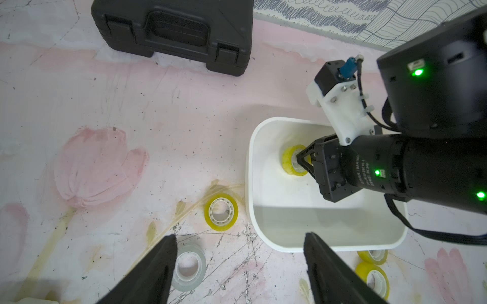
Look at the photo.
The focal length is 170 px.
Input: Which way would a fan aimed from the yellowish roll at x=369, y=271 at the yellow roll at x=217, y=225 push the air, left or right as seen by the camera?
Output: Left
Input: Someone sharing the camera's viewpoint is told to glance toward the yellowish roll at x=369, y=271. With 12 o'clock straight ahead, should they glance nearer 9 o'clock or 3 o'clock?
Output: 3 o'clock
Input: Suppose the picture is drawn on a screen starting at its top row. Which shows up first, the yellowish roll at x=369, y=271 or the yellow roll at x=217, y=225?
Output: The yellow roll
